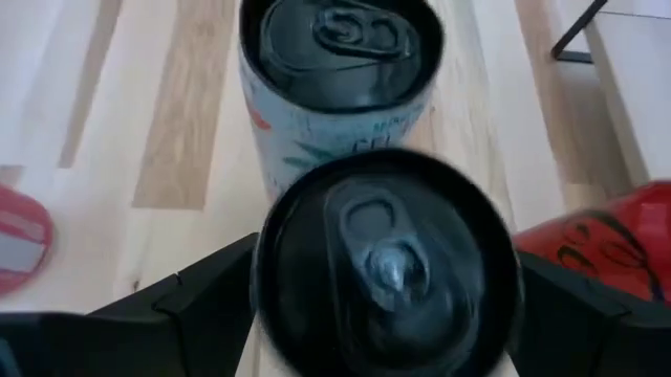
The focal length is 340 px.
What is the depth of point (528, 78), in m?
0.30
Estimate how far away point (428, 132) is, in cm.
26.6
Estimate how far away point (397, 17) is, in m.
0.09
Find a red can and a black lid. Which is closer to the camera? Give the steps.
Red can: at (609, 241), depth ≈ 14.0 cm
Black lid: at (341, 59), depth ≈ 8.7 cm
Comparison: 8.7 < 14.0
Closer: black lid
